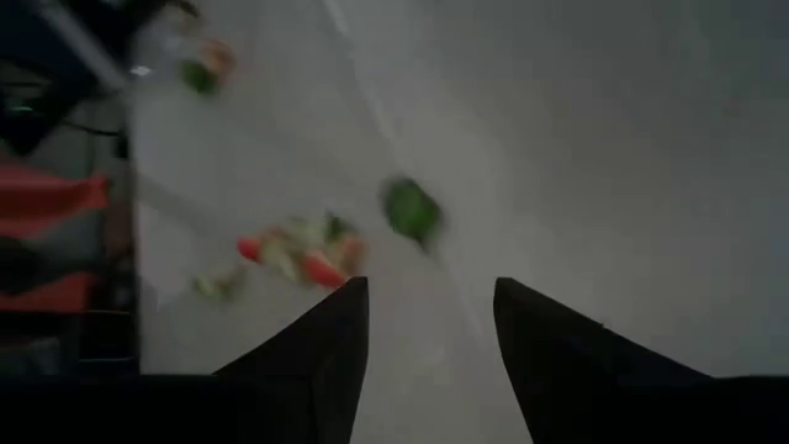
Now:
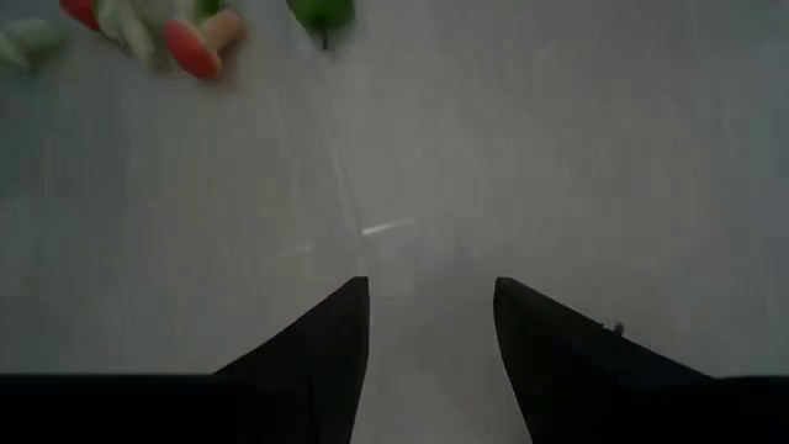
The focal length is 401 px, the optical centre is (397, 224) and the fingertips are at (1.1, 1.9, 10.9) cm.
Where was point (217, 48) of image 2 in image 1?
[340, 261]
